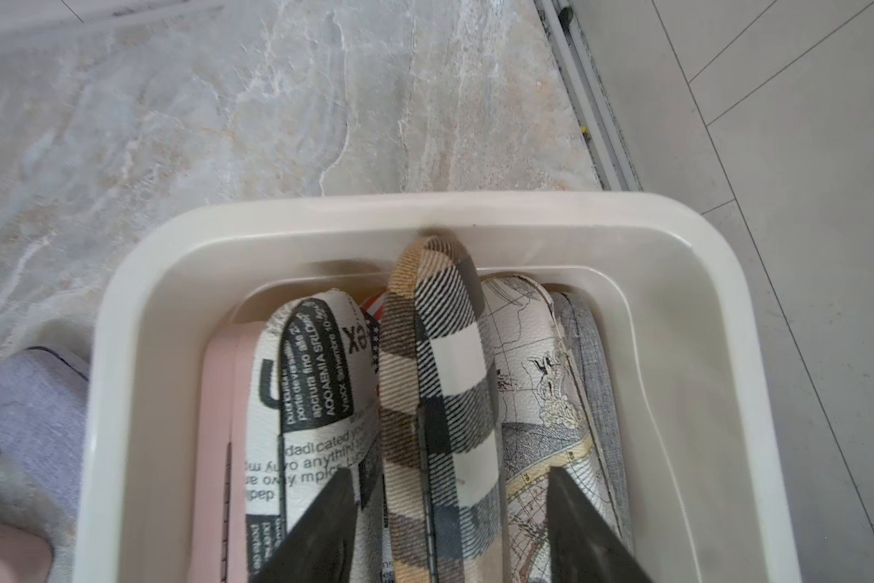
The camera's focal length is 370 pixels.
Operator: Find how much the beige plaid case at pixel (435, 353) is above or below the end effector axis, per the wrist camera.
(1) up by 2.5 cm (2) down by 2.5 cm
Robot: (1)
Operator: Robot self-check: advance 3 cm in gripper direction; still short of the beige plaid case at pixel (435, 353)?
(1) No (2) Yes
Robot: (1)
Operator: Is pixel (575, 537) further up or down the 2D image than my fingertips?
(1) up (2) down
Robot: (2)
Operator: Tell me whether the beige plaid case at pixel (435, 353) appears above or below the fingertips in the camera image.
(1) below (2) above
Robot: (2)
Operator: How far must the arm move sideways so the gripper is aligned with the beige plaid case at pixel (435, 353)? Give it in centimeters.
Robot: left by 0.3 cm
